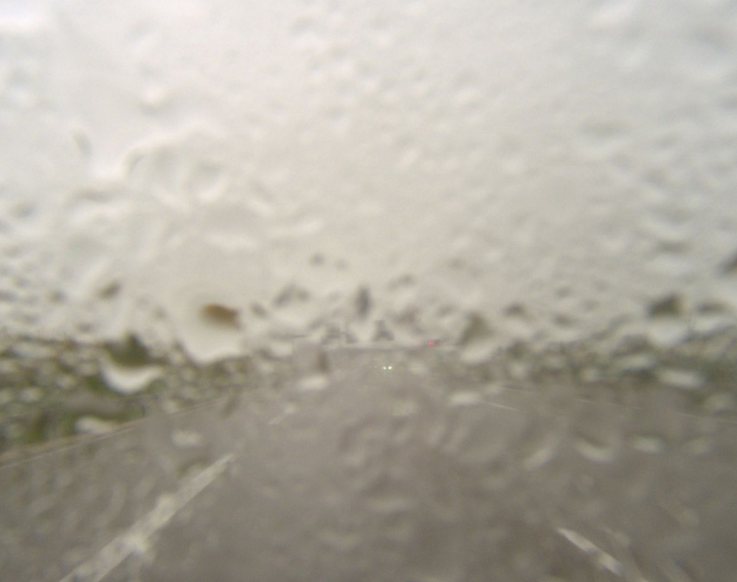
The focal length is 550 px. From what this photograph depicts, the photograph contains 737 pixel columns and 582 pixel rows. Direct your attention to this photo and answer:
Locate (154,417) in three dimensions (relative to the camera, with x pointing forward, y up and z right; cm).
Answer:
(1924, -460, -788)

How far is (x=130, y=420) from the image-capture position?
1798 cm

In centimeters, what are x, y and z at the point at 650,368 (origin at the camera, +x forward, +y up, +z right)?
(2002, -285, 984)

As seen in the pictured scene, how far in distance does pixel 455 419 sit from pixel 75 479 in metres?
10.2

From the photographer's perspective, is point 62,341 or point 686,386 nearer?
point 686,386

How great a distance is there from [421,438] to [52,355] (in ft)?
62.3

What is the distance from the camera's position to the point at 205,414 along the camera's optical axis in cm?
1891

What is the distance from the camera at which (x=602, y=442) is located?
35.1 ft

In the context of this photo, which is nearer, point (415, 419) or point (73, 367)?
point (415, 419)

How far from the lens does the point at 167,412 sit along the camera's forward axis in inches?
820

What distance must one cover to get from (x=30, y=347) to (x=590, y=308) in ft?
84.0

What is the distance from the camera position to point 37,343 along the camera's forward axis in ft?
79.6

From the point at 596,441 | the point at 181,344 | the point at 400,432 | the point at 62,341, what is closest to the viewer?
the point at 596,441

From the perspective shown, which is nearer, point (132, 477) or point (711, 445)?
point (132, 477)

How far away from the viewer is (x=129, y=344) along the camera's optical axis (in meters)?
36.0

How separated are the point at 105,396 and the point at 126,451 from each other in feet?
44.9

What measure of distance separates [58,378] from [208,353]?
3257cm

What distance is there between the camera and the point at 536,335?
3.03 metres

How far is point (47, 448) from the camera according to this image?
38.4 ft

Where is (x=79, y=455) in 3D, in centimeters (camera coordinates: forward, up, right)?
(1032, -328, -579)

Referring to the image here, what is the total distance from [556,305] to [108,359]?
99.7 feet

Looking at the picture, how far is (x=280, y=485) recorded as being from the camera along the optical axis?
22.2 feet

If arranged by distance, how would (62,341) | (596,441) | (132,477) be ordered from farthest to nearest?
1. (62,341)
2. (596,441)
3. (132,477)
